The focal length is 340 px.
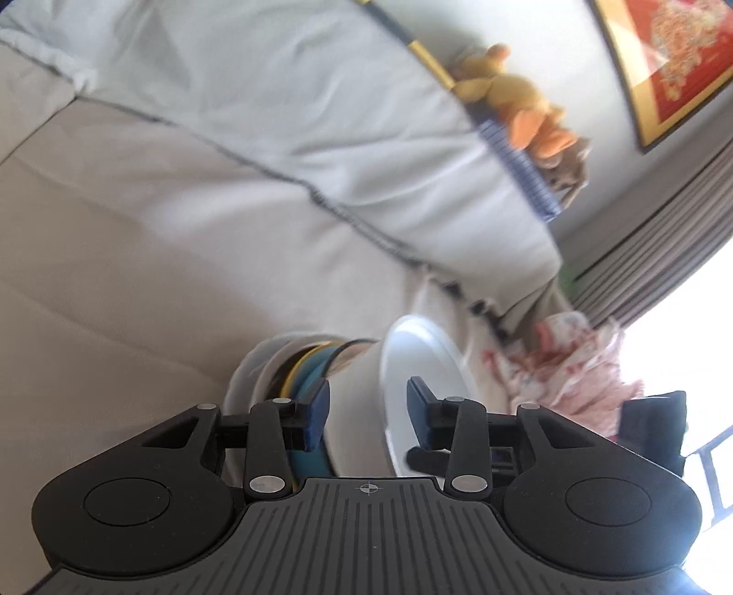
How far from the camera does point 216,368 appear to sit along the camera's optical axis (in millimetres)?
234

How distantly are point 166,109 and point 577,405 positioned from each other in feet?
3.089

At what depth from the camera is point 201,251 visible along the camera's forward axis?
28.2 cm

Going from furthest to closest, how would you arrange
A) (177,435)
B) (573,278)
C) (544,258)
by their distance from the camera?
(573,278) > (544,258) > (177,435)

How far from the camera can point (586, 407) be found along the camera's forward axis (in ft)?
2.087

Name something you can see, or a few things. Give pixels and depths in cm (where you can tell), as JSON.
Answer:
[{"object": "yellow plush toy", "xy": [509, 96], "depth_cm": 46.7}, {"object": "pink patterned cloth", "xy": [573, 366], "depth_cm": 65.9}, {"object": "teal plate", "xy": [307, 380]}]

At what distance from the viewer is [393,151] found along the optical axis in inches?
20.07

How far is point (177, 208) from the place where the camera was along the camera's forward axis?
281 millimetres

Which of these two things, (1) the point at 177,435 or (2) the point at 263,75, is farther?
(2) the point at 263,75

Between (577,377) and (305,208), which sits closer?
(305,208)

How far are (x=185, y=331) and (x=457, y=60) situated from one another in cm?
74.6

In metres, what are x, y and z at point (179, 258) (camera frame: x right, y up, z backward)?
(-0.160, 0.037, -0.260)

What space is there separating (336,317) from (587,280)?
1.009 meters

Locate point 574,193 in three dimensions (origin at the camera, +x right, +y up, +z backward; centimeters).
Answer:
(43.6, 22.7, -59.7)

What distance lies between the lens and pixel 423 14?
1.711ft

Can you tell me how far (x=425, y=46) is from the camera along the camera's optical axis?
582 mm

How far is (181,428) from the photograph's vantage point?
0.079 meters

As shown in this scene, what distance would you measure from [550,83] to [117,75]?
0.949 metres
